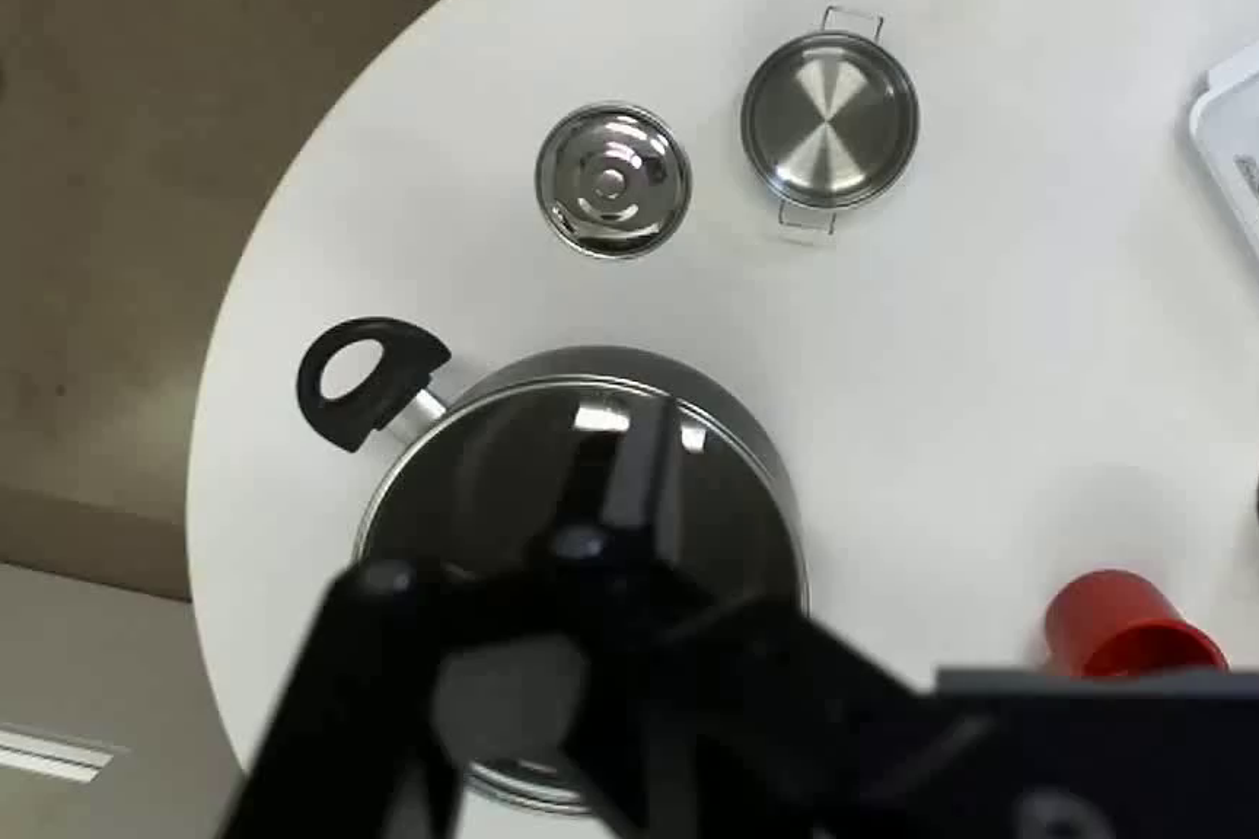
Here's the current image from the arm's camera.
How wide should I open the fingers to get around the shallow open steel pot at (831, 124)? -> ~104 mm
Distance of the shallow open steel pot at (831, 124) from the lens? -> ~628 mm
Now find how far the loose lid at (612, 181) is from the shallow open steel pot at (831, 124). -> ~137 mm
